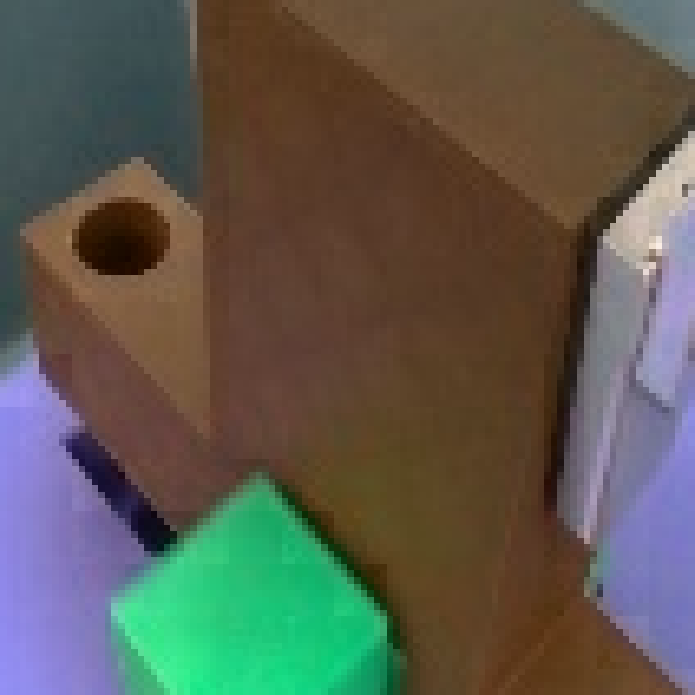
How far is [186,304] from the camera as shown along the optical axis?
0.658 feet

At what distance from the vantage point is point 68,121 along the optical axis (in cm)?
33.3

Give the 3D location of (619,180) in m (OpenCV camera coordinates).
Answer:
(0.029, -0.013, 0.109)

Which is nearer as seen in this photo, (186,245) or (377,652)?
(377,652)

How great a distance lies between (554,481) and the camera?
0.130 meters

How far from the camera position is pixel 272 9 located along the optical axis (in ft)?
0.414

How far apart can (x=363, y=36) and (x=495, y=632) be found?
61 millimetres

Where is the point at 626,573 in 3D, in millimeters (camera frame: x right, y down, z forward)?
(62, 38, 224)

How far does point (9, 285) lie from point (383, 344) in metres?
0.228

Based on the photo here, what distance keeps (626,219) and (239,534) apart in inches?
2.93

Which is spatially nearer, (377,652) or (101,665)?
(377,652)

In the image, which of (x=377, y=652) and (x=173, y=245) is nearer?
(x=377, y=652)

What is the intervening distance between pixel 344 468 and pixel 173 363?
53 millimetres

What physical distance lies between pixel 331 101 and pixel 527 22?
2.5 centimetres

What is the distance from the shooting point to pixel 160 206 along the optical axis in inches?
8.53

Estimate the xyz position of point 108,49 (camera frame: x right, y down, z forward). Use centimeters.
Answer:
(-7.6, -7.0, 33.8)

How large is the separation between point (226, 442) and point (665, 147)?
8.6 centimetres

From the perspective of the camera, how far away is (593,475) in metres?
0.121

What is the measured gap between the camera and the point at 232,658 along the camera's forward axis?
5.69 inches

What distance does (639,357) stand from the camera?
4.31 inches

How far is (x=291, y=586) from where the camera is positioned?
0.500 feet
